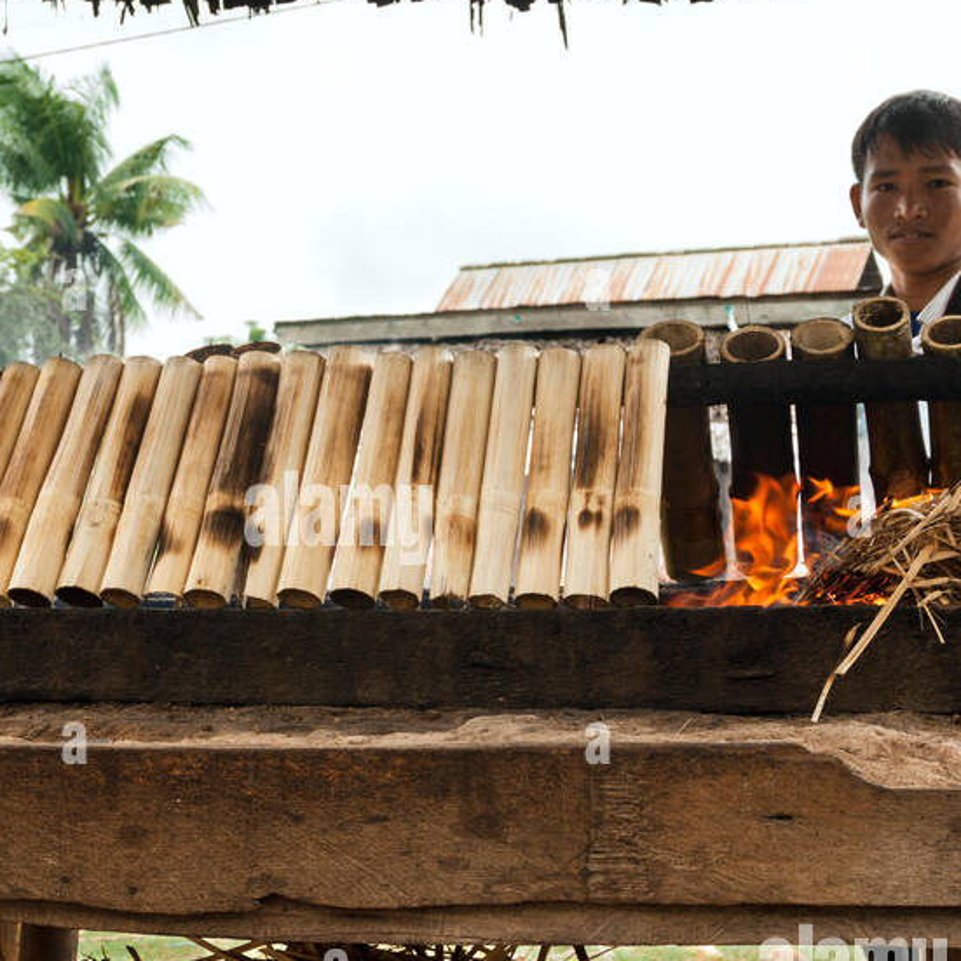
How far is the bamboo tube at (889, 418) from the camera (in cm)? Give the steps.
Opposite edges: (877, 298), (903, 498)
Actual size ≈ 37.3 cm
Apparent size = sqrt((903 - 877)^2 + (498 - 298)^2) = 202 px
Focal length ≈ 1580 px
Depth = focal length * actual size / apparent size = 1580 * 37.3 / 202 = 291.8 cm
